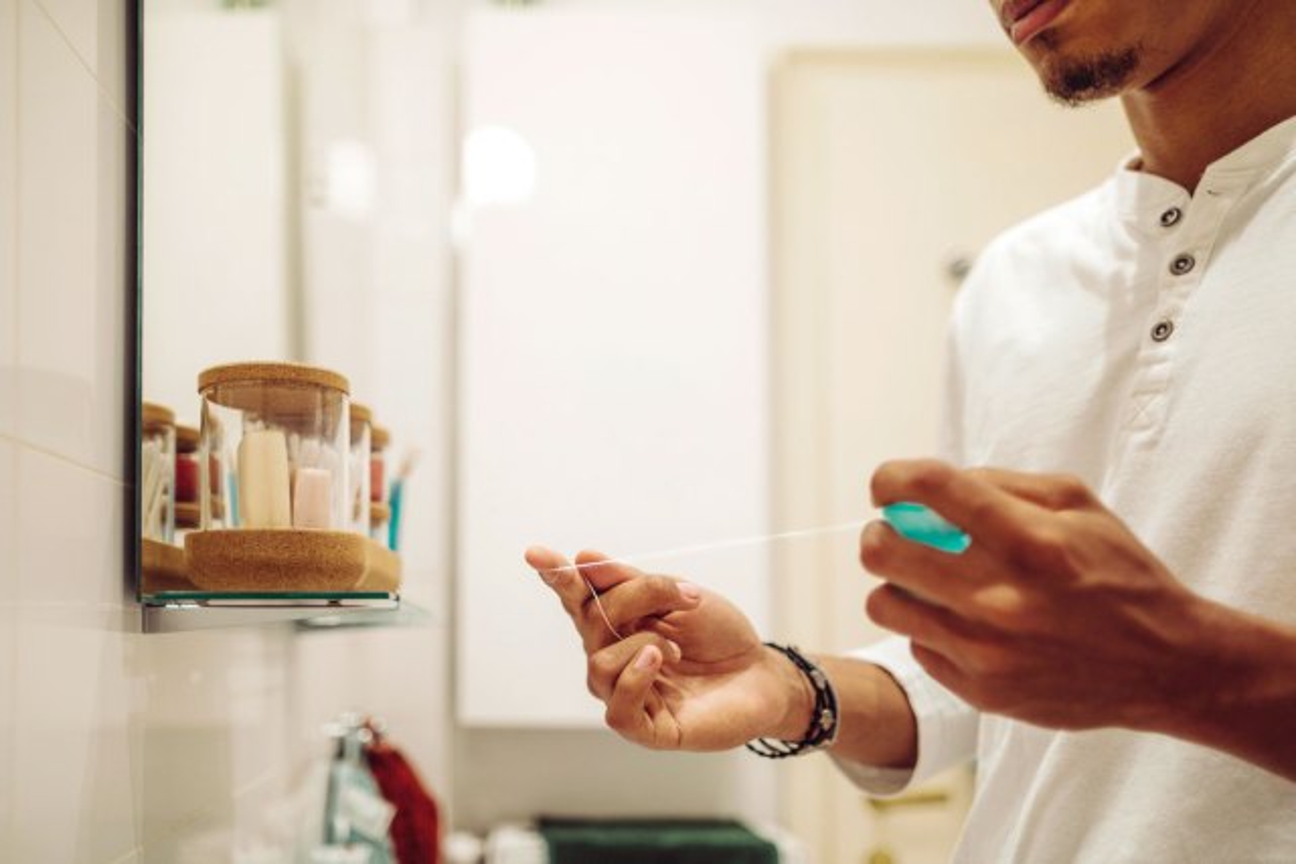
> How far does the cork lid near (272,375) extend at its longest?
~0.092 m
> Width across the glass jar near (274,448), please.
~0.105 m
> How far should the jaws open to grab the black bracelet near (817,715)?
~0.060 m
